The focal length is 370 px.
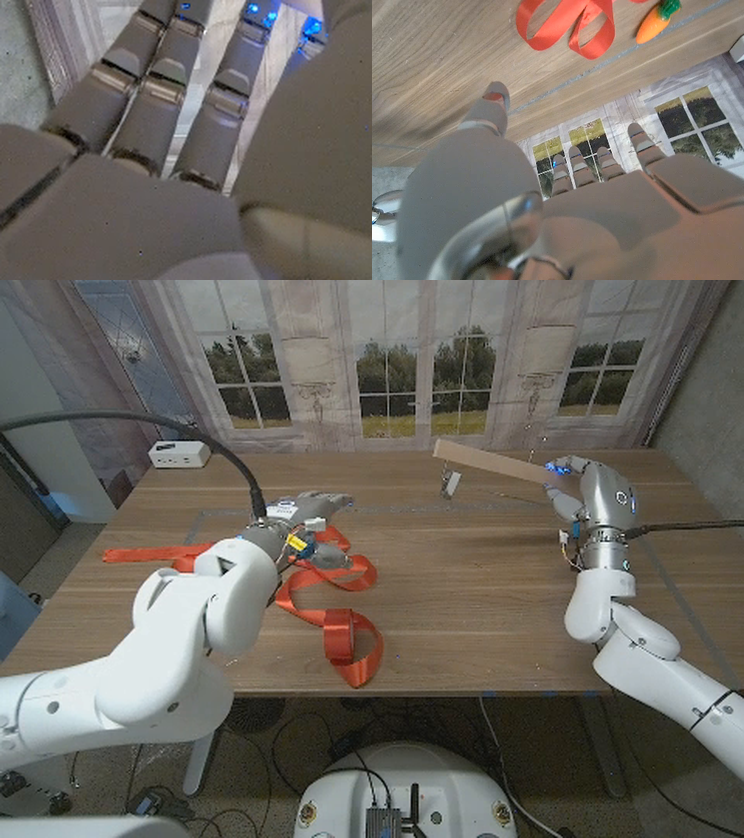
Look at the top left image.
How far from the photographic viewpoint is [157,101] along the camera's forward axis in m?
0.124

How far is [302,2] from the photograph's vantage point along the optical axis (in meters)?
0.137

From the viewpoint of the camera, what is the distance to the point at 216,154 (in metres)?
0.124

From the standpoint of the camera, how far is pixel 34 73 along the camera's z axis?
0.777 m

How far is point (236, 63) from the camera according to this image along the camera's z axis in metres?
0.140

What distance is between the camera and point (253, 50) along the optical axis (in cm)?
14.3

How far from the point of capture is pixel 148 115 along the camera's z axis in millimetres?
121

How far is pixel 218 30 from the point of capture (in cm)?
60.3

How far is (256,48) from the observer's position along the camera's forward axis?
14.4 cm
